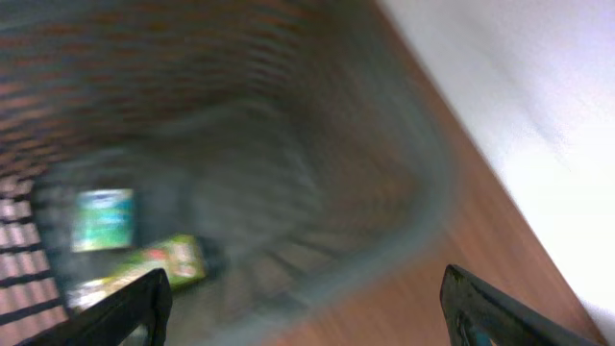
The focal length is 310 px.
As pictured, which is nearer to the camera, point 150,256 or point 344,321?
point 150,256

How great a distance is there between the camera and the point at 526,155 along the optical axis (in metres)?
0.508

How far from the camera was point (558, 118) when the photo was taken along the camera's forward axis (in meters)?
0.437

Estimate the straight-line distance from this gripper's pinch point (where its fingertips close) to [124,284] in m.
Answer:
0.350

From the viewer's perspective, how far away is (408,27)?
1.871 feet

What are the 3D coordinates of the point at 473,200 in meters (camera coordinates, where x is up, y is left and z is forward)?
(-0.048, -0.301, 0.568)

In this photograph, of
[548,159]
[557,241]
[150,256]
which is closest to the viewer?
[150,256]

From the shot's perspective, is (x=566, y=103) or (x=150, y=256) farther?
(x=566, y=103)

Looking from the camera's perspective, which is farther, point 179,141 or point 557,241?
point 557,241

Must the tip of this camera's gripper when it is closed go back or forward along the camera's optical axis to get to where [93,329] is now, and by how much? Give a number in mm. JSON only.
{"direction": "back", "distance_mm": 33}

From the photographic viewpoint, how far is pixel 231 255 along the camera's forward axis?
43.0cm

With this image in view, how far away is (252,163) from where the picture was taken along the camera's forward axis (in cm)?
47.1

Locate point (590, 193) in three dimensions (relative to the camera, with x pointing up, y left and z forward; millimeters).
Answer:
(-29, -414, 453)

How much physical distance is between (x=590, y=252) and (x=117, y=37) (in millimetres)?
735

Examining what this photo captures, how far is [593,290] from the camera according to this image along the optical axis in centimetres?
53.4

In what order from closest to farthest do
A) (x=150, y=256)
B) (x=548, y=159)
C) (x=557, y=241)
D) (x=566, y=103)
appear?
(x=150, y=256) < (x=566, y=103) < (x=548, y=159) < (x=557, y=241)

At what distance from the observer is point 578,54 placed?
1.248 feet

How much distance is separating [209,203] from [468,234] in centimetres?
44.1

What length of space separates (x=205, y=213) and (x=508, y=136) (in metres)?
0.499

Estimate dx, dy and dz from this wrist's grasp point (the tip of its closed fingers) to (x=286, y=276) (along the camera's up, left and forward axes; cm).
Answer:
(-11.9, 3.2, 37.1)

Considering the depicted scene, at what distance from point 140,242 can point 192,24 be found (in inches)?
11.23

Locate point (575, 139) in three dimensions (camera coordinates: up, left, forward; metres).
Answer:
(0.048, -0.374, 0.434)

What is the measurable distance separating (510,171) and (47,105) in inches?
27.06

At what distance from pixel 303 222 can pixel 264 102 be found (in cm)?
20.3

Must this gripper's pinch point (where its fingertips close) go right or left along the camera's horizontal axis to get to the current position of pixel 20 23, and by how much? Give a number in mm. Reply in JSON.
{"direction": "left", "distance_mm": 249}

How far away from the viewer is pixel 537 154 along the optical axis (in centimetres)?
49.0

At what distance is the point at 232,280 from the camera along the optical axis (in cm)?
43.8
